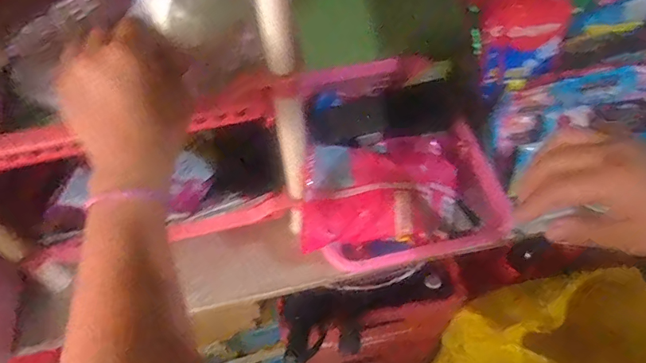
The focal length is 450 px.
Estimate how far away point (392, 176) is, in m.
0.517
